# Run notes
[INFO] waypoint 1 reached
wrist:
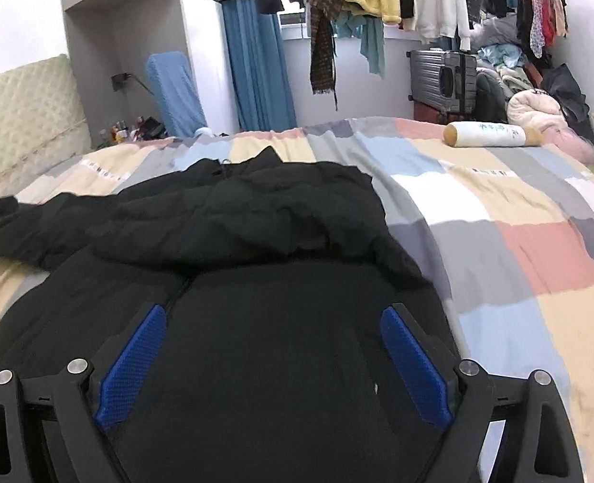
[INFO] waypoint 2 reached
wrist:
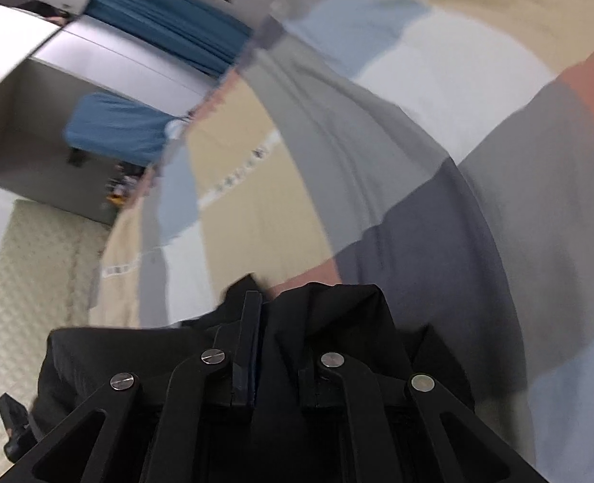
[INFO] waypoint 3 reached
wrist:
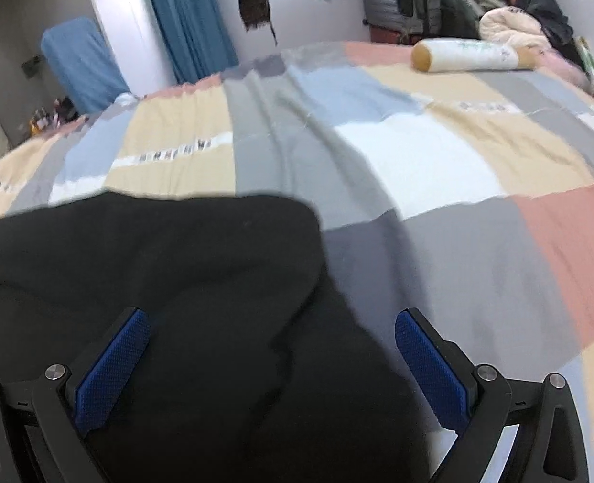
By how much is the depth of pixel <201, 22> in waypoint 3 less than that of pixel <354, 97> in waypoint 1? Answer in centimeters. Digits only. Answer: 67.9
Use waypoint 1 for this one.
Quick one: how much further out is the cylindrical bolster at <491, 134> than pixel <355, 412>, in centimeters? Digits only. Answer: 48.9
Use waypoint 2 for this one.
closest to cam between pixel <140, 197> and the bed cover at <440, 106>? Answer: bed cover at <440, 106>
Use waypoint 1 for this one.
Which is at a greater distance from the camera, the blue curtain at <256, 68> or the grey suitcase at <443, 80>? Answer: blue curtain
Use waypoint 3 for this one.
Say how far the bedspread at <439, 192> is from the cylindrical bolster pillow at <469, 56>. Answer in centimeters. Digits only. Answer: 46.0
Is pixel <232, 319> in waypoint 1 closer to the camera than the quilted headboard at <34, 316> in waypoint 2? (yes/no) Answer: yes
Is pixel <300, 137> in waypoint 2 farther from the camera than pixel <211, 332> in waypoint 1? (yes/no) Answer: yes
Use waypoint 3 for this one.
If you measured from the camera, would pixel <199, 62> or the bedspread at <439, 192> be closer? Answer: bedspread at <439, 192>
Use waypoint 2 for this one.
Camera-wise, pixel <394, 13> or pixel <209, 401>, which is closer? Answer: pixel <209, 401>
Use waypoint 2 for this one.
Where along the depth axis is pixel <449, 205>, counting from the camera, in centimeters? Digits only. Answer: 21.2
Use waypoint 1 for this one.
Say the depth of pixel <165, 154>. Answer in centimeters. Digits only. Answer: 82.3
